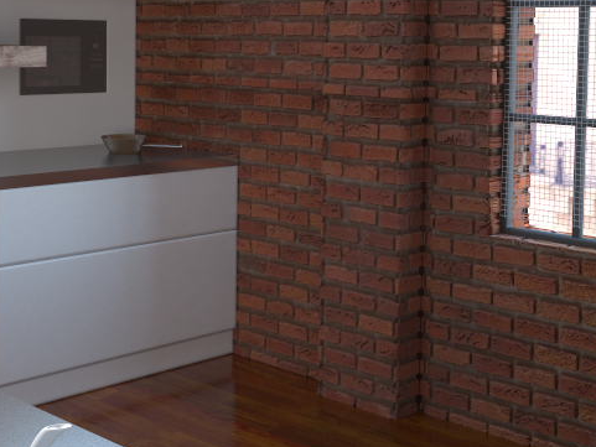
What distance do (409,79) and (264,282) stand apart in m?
1.22

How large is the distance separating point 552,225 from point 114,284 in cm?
389

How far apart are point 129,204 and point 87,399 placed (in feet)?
2.45

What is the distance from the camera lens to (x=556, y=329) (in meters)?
3.69

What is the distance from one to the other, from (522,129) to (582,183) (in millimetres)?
277

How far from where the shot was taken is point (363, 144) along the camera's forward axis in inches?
157

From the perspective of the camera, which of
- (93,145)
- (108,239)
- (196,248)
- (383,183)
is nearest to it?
(383,183)

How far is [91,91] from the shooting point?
4.93 meters

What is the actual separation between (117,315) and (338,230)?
937 millimetres

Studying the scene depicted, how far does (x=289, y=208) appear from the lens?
450 cm

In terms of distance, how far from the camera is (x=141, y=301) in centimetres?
439

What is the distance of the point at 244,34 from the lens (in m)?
4.55

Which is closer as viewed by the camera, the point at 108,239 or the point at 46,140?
the point at 108,239

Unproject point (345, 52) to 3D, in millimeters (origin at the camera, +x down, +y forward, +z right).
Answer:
(-633, 4001, 175)

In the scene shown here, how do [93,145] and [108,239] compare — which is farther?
[93,145]

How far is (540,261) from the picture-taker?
368 cm

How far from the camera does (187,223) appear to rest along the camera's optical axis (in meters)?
4.50

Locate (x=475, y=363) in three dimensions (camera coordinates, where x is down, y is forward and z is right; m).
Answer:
(0.49, 3.92, 0.62)

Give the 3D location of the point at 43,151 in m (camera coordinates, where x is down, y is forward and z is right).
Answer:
(-0.31, 4.66, -1.09)

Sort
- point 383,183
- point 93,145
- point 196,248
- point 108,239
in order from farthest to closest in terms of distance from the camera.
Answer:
point 93,145 > point 196,248 > point 108,239 > point 383,183

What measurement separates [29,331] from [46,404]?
30 centimetres

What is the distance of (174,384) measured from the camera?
4390 mm
